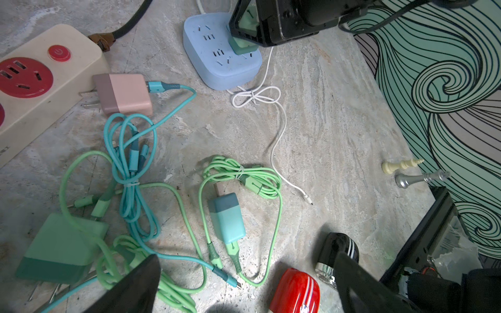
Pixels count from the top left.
(1) Which way, left or right, is the wrong direction to pan the camera to centre the pink adapter at (124, 93)? Answer in JSON.
Solution: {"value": "right"}
(2) Ranking the objects by how close they appear to the image's bottom edge, closest first, does the teal adapter at (227, 219) rank above the pink adapter at (124, 93)? Answer in JSON.
Solution: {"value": "yes"}
(3) In the camera's view, would moving the gripper a little to the left bring it sideways nearer to the pink adapter at (124, 93)? Answer in JSON.
Solution: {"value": "yes"}
